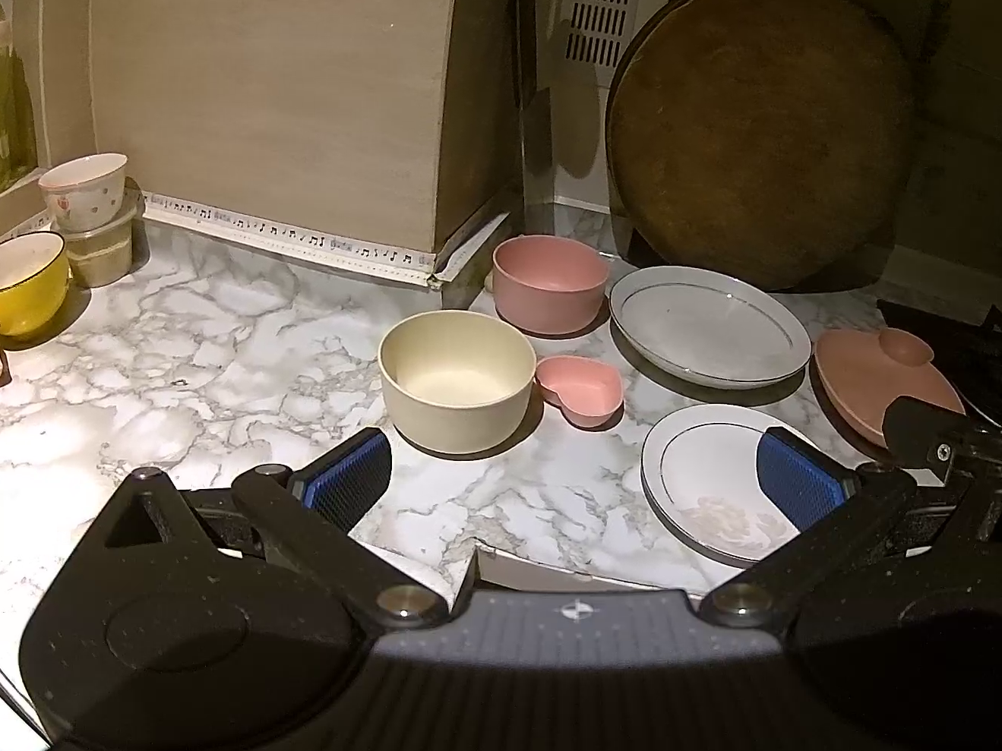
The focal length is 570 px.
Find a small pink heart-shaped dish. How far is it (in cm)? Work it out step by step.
Pixel: (581, 389)
Opposite edges: (542, 392), (624, 392)
Size in the image = 624 - 542 = 82 px
Physical size ≈ 6.5 cm
Distance from the camera = focal length * physical size / size in the image = 570 * 6.5 / 82 = 45.2 cm
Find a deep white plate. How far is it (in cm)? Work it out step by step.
Pixel: (706, 326)
Opposite edges: (611, 300), (808, 359)
Size in the image = sqrt((808 - 611)^2 + (359 - 300)^2) = 206 px
Physical size ≈ 20.2 cm
Distance from the camera = focal length * physical size / size in the image = 570 * 20.2 / 206 = 55.9 cm
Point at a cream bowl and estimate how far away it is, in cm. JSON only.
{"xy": [455, 379], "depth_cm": 45.1}
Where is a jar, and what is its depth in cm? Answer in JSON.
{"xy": [102, 257], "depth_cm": 45.8}
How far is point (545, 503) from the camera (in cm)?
36.2
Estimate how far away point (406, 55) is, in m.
0.400
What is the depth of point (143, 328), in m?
0.431
